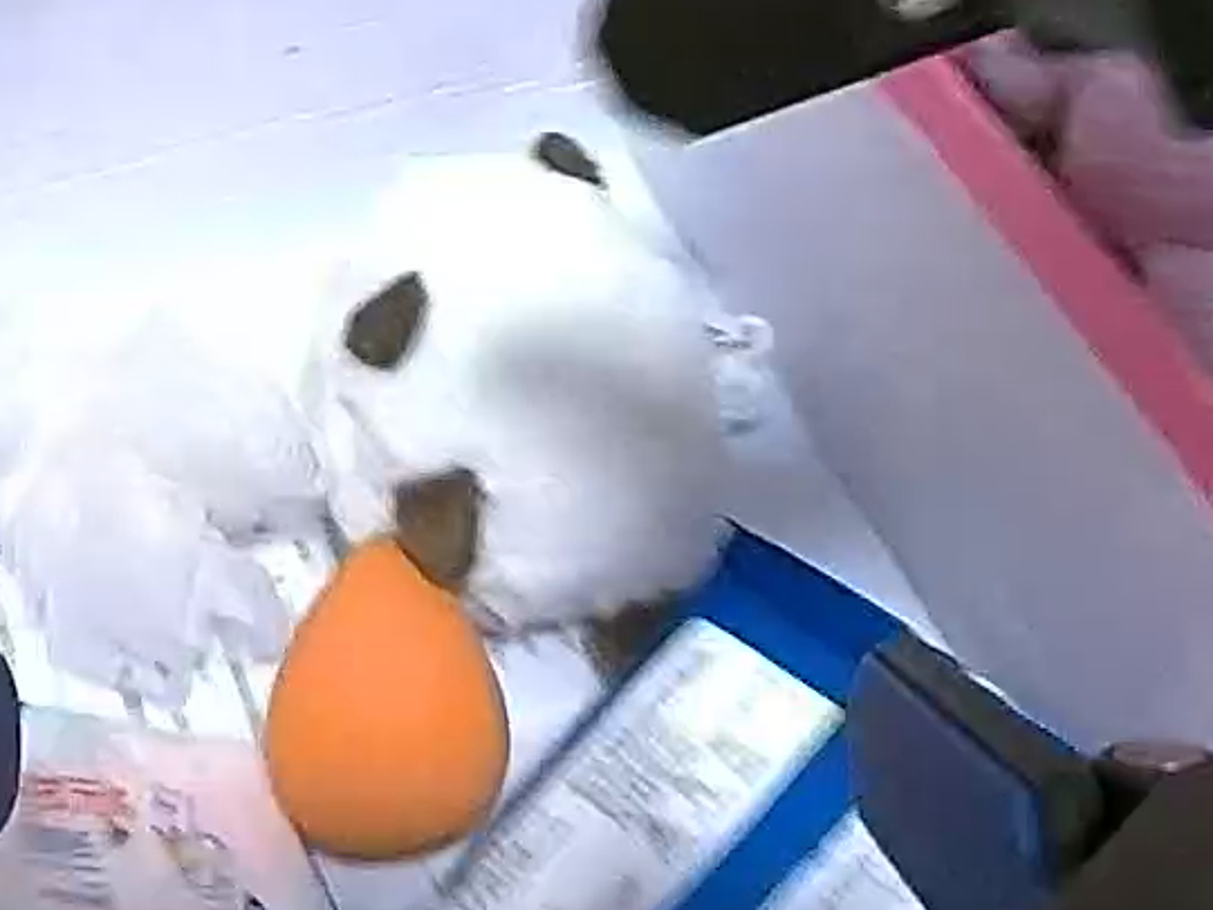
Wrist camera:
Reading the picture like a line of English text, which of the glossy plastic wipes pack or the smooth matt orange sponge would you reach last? The smooth matt orange sponge
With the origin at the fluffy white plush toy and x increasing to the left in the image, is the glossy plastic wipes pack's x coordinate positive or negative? Positive
